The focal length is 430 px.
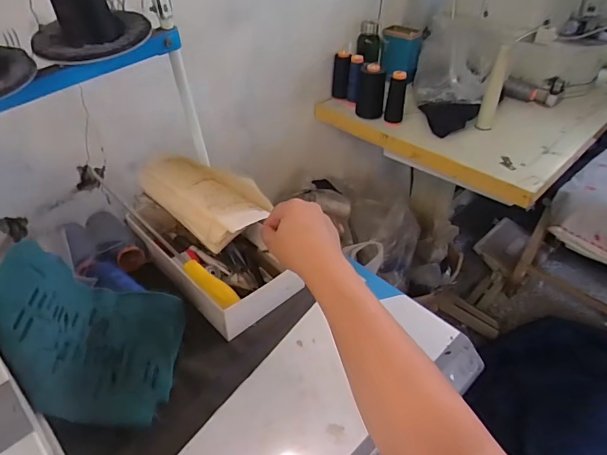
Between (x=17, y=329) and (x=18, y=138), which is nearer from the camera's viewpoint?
(x=17, y=329)

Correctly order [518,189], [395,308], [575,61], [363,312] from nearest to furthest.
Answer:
1. [363,312]
2. [395,308]
3. [518,189]
4. [575,61]

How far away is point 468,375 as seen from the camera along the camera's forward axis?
1.668 ft

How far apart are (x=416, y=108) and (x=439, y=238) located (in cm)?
35.8

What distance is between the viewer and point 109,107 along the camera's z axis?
2.306 ft

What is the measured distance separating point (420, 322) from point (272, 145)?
60.2 centimetres

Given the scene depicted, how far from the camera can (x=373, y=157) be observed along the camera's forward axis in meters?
1.358

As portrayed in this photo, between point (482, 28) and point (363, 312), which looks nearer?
point (363, 312)

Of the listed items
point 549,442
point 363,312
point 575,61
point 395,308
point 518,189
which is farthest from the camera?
point 549,442

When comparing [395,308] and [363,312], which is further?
[395,308]

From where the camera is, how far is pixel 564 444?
1.190 metres

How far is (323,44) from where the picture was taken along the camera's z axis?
98.2 cm

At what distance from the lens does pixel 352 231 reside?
1.145 meters

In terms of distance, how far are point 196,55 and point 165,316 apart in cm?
51.6

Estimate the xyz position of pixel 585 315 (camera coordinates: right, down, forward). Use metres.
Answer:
(0.914, 0.286, 1.382)

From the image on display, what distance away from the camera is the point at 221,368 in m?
0.493

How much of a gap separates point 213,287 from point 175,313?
56 mm

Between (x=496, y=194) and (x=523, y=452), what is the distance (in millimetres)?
843

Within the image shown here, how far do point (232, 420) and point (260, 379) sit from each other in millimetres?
52

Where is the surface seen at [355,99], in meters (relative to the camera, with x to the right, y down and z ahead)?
(0.123, -0.302, 1.009)

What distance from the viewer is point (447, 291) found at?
1.412 m

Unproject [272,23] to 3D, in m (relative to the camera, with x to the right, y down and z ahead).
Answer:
(-0.063, -0.405, 0.850)

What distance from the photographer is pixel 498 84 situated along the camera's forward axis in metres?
0.891
